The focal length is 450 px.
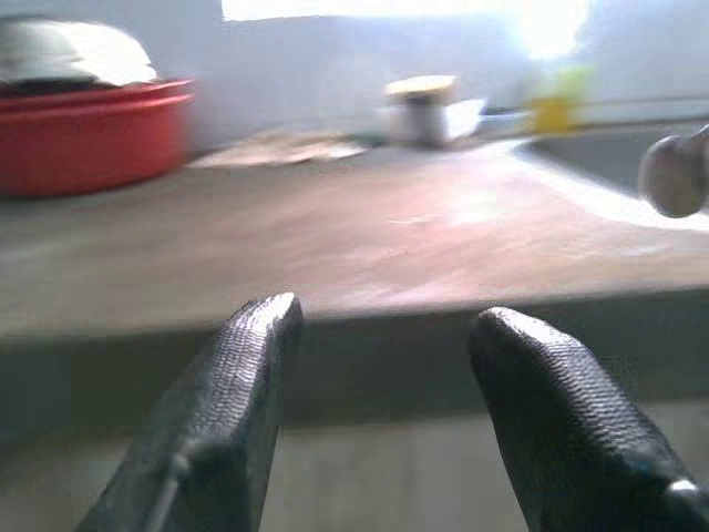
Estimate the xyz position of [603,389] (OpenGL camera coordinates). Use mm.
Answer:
(36, -18, -66)

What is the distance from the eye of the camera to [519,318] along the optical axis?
9.0 cm

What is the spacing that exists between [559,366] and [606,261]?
0.24m

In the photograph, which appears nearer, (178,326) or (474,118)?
(178,326)

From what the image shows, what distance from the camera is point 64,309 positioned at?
25.9cm

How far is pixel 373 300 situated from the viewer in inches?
9.64

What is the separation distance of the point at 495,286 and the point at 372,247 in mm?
102

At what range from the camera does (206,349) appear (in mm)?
74

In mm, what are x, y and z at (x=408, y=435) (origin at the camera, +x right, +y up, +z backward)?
(31, -108, -285)

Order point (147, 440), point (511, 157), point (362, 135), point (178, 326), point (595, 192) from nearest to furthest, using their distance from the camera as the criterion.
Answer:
point (147, 440), point (178, 326), point (595, 192), point (511, 157), point (362, 135)

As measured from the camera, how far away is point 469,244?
0.32 metres

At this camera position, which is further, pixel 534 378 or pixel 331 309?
pixel 331 309

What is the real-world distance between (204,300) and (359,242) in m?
0.13

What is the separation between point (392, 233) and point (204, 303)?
15.8 cm

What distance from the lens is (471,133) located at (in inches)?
26.87

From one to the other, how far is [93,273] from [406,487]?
262 millimetres

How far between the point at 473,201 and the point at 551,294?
206 millimetres

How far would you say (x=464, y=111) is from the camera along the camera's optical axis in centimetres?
65.9

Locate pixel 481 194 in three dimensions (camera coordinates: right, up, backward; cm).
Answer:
(12.4, 7.1, -45.4)

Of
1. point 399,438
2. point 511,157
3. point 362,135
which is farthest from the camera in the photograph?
point 362,135

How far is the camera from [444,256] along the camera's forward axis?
0.30 m

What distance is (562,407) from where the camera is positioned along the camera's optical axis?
66mm

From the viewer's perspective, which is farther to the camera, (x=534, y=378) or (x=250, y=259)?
(x=250, y=259)
